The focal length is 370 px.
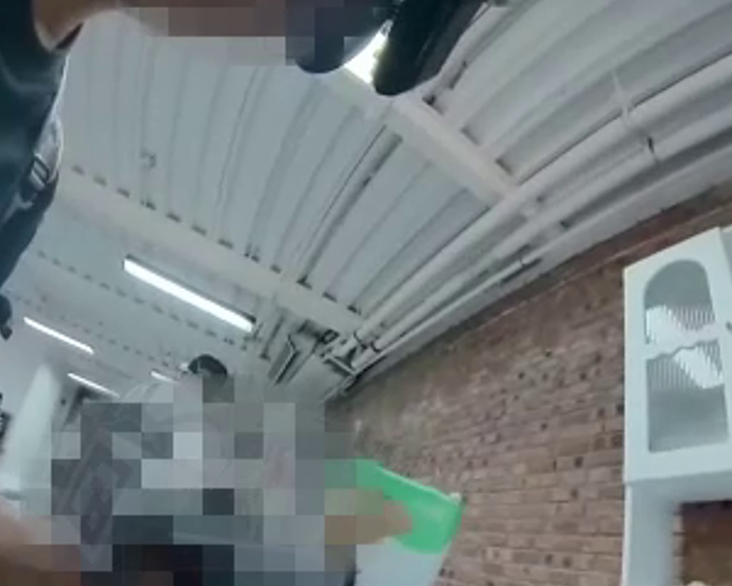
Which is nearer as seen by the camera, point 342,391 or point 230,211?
point 230,211

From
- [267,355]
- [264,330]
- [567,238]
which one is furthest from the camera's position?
[267,355]

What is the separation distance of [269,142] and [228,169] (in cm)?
47.5

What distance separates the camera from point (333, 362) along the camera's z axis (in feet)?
12.35

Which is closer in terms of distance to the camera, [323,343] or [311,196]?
[311,196]

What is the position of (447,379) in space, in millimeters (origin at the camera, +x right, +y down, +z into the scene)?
(510, 550, 2338)

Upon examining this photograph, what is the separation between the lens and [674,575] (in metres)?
0.52

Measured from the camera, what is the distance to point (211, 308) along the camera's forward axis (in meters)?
3.67

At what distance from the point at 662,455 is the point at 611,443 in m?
0.54

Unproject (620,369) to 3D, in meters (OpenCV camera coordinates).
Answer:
(0.930, 0.245, 1.129)

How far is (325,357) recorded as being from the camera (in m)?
3.79

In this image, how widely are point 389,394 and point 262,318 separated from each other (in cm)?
184.7

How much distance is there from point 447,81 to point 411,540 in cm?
209.5

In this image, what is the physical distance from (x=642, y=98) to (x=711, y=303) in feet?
4.26

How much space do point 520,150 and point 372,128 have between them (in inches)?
32.98

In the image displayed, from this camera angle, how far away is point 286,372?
15.014 feet

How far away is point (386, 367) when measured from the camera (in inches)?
138.58

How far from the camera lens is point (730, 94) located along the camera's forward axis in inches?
36.72

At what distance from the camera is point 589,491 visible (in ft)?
3.16

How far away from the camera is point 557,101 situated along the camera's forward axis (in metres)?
1.65

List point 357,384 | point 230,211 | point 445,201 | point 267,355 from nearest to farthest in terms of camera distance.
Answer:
point 445,201
point 230,211
point 357,384
point 267,355

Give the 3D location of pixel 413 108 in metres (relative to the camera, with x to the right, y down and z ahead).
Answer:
(0.181, -0.902, 1.852)

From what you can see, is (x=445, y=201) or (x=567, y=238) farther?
(x=445, y=201)
